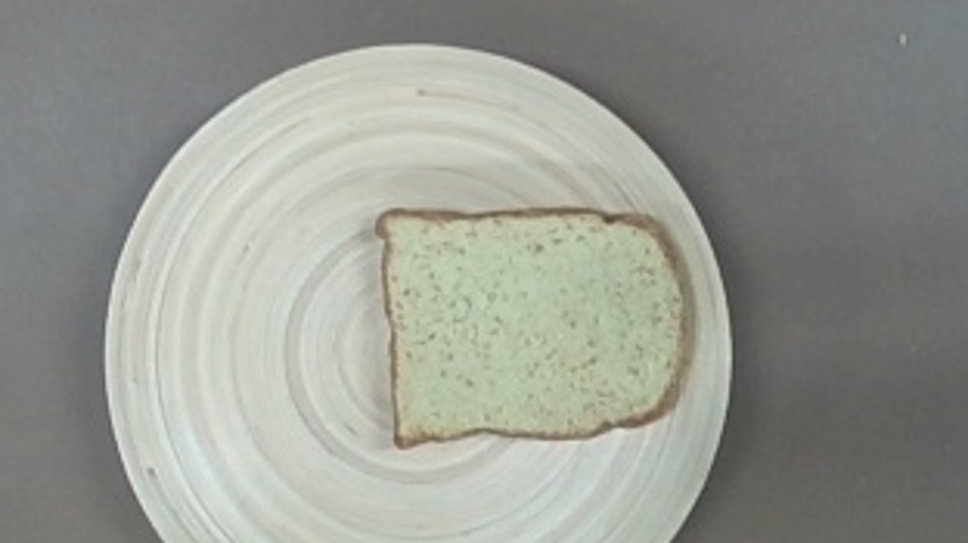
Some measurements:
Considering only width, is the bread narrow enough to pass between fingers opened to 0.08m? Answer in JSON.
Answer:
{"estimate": false}
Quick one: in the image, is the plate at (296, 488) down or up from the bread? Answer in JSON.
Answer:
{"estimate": "down"}
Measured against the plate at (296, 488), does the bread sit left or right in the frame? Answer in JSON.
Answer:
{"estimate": "right"}
